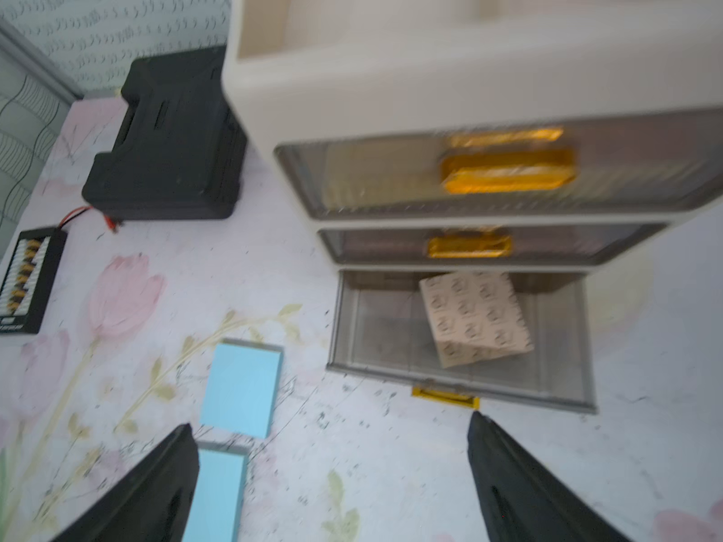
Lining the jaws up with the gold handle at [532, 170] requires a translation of 3.1 inches to the right and 2.6 inches up.
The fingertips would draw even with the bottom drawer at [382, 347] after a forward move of 7.1 inches.
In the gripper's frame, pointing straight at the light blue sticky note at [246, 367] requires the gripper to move down.
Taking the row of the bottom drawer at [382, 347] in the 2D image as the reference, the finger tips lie below it.
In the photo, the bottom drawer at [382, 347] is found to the right of the gripper.
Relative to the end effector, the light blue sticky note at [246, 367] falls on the left.
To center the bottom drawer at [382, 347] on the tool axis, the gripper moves 2.0 inches to the right and 4.7 inches down.
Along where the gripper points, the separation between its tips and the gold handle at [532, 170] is 2.3 inches.
